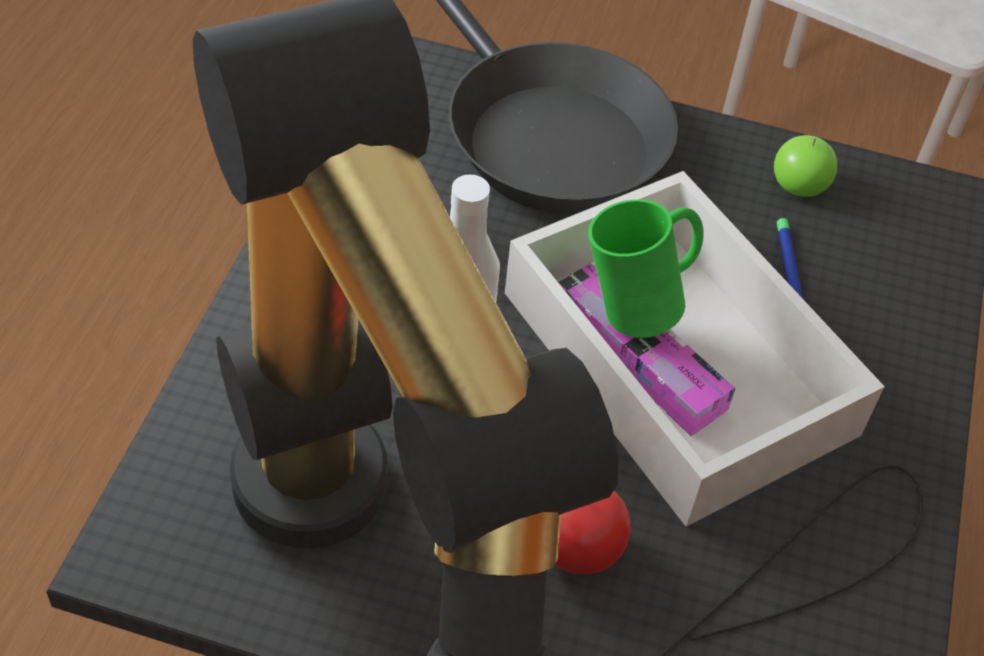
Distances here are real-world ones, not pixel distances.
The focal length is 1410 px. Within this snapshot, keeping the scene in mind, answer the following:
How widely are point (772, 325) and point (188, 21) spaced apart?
205.2cm

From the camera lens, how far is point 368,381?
1069 mm

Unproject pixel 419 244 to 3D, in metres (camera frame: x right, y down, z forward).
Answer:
(-0.042, -0.048, 0.812)

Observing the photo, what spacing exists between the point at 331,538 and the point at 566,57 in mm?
642

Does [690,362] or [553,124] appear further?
[553,124]

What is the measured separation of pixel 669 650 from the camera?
1140 millimetres

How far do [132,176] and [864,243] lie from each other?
1697mm

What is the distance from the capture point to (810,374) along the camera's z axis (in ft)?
4.286

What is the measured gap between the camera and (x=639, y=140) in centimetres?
151.6

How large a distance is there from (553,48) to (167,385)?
576mm

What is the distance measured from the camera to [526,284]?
4.330 feet

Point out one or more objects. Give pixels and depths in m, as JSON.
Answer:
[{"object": "mug", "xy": [644, 275], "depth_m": 1.226}, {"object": "pan", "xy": [558, 120], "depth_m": 1.526}]

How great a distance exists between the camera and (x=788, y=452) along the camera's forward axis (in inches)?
48.10

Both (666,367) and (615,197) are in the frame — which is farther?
(615,197)

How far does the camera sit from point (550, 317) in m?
1.301

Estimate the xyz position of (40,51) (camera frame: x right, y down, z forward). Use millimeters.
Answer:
(-944, -578, 2948)

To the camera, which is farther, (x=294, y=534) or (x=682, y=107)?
(x=682, y=107)

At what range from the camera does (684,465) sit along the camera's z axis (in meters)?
1.177
